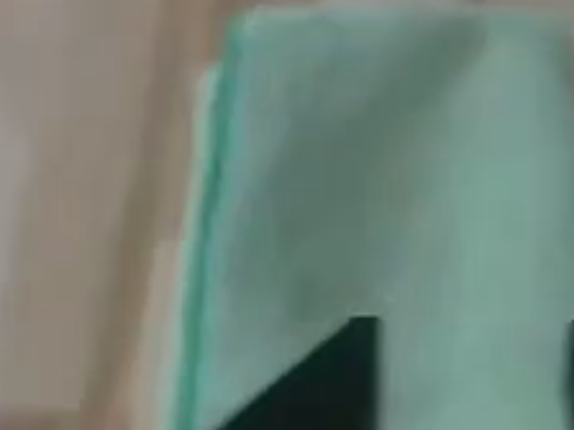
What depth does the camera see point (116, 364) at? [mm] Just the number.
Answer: 228
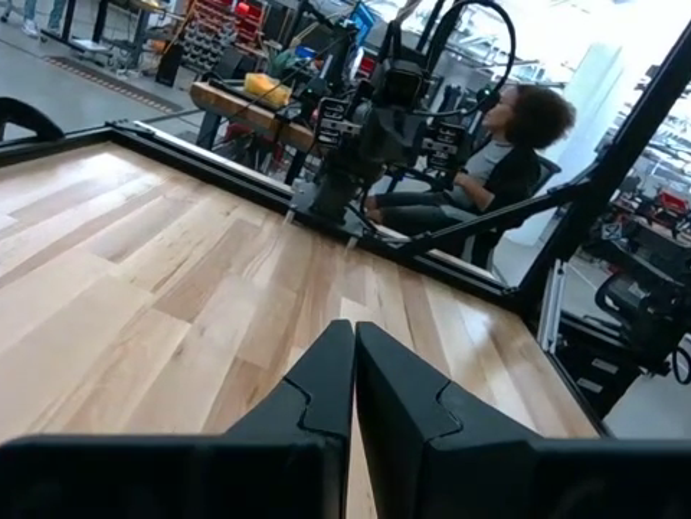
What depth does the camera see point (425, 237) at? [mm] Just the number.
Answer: 747
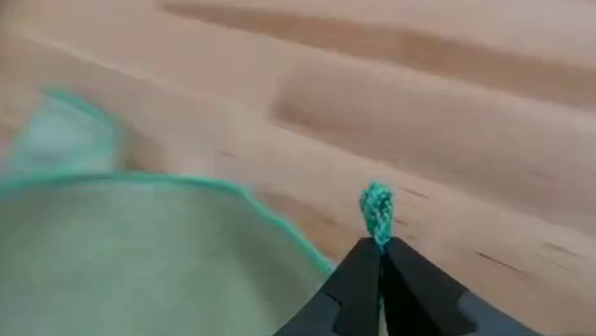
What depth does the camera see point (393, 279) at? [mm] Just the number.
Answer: 84
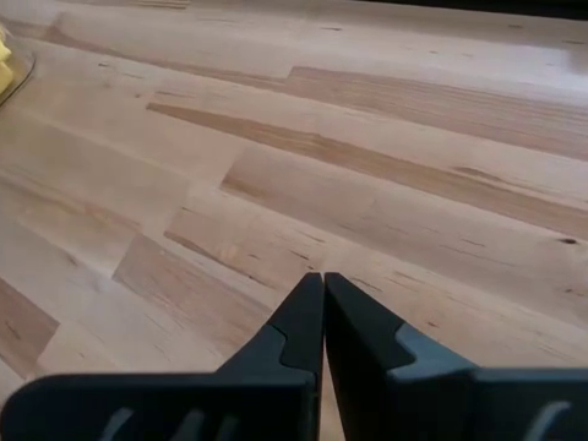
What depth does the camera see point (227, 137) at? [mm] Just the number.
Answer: 308
